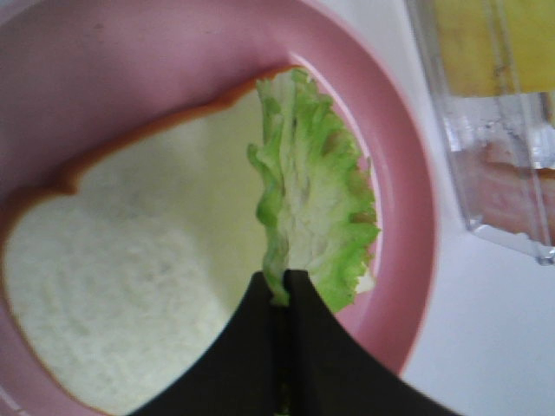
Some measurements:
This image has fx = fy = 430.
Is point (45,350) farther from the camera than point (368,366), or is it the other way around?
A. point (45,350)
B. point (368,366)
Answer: A
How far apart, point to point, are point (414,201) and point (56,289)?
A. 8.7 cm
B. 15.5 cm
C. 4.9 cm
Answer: B
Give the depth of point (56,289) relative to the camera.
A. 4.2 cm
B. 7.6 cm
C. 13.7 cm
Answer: C
